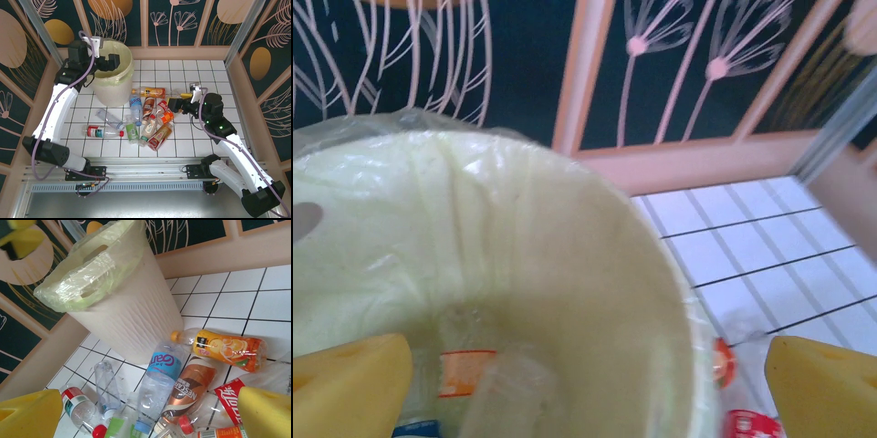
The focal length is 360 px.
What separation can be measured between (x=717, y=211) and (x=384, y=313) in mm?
583

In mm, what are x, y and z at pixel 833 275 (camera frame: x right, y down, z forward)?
(454, 100, 648)

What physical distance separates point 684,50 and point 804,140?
44.6 centimetres

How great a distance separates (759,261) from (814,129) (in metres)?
0.333

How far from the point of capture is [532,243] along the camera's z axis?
0.314m

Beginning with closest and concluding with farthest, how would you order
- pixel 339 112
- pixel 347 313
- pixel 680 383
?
pixel 680 383
pixel 347 313
pixel 339 112

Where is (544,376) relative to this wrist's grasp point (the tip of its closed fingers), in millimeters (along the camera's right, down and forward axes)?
(-41, 125, 275)

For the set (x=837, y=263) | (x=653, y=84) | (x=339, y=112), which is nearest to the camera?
(x=339, y=112)

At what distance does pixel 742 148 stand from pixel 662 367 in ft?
2.002

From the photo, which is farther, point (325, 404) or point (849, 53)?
point (849, 53)

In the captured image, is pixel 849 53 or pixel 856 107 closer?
pixel 849 53

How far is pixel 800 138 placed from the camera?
2.466 ft

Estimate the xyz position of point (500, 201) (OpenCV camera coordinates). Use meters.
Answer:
(-0.067, -0.016, 0.291)

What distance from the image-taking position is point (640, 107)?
1.728ft

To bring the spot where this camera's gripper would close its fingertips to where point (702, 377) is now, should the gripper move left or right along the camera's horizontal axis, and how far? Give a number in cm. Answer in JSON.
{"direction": "right", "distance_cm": 5.7}

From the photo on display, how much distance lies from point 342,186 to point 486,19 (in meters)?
0.228

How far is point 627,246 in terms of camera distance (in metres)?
0.243

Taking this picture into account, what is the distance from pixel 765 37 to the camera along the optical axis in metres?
0.504

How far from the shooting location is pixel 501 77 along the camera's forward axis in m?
0.413

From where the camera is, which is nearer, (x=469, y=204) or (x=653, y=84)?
(x=469, y=204)

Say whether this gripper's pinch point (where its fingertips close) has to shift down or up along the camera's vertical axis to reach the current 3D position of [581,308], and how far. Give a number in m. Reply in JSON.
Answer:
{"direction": "down", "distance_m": 0.041}

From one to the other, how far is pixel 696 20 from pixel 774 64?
190mm

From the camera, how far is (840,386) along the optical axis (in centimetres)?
6.8

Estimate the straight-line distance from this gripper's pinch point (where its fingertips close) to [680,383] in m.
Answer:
0.108

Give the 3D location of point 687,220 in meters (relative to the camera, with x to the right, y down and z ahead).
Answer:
(0.191, 0.000, 0.661)

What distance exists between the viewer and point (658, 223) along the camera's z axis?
25.32 inches

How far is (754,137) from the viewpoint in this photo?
68.9cm
